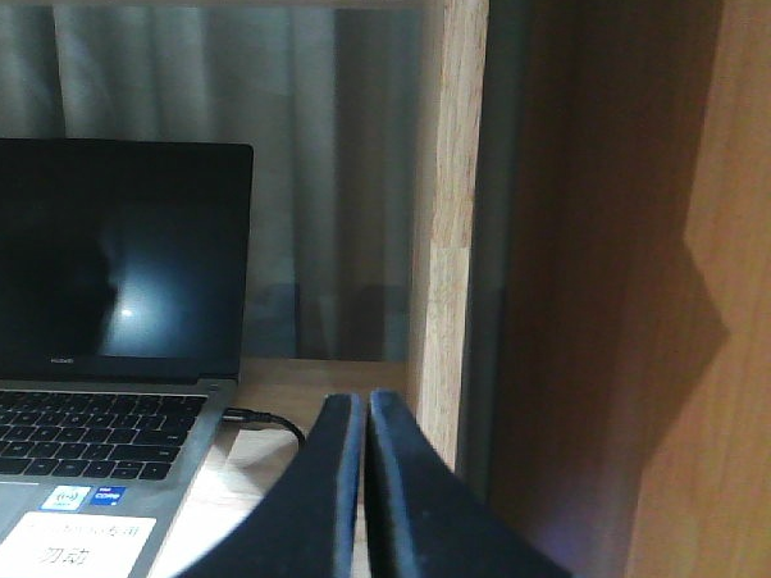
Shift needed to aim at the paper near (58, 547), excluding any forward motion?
Shift it 0.171 m left and 0.204 m down.
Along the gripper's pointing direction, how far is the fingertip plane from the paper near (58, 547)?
The paper near (58, 547): 0.187 m.
